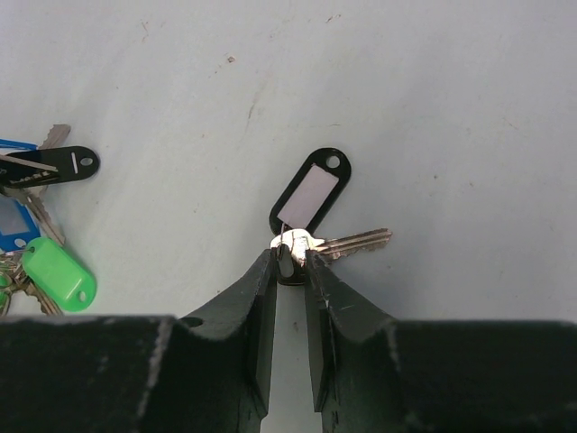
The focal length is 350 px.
Q: depth from camera for the surface at (140, 67)
Answer in centimeters.
A: 21.5 cm
Q: How far is it from the surface at (42, 249) over to the surface at (140, 67) (centimeters)?
A: 12.1 cm
Q: What's the camera's distance to the surface at (42, 249) (centimeters)?
A: 19.0 cm
